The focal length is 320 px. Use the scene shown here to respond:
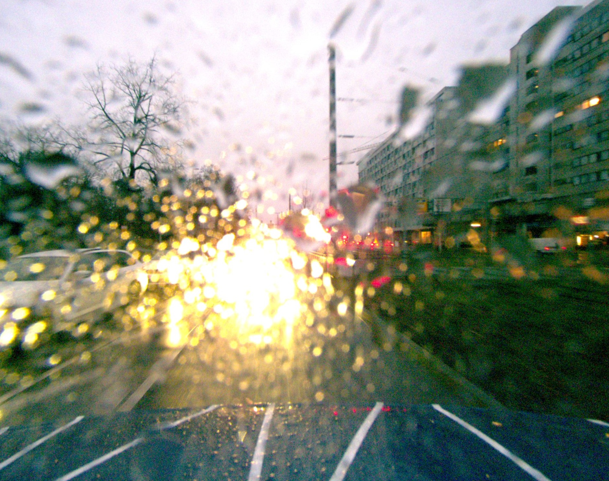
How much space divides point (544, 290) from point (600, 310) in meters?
2.94

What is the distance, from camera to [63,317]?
16.1ft

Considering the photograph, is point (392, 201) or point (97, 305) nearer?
point (97, 305)

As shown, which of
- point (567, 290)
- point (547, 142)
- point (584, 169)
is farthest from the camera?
point (547, 142)

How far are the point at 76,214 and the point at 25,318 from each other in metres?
55.4

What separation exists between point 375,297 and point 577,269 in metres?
16.1

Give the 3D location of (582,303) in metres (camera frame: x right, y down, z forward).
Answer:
(7.36, 1.68, 9.38)

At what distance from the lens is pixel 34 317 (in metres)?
4.34

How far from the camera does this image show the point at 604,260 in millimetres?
19084

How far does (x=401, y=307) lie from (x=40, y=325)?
7.22 metres

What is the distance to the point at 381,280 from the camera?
12278 millimetres

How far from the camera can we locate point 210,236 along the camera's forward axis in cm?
4328

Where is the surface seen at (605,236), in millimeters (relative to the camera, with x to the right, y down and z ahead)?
(37965, -488, 45077)

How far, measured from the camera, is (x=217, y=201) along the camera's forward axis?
39550mm

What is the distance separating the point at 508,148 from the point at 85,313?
7891 cm

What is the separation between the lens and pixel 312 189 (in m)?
30.2

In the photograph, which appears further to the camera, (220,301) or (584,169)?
(584,169)

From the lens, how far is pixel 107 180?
25.8 m

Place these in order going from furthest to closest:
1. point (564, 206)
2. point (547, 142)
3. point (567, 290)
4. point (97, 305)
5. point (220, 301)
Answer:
point (547, 142) > point (564, 206) > point (567, 290) > point (220, 301) > point (97, 305)

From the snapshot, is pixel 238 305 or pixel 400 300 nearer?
pixel 238 305

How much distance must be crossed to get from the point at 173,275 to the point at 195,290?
1.10m

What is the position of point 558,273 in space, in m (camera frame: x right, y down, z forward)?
(11.81, 1.57, 16.42)

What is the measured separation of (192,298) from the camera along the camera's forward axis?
9322 mm
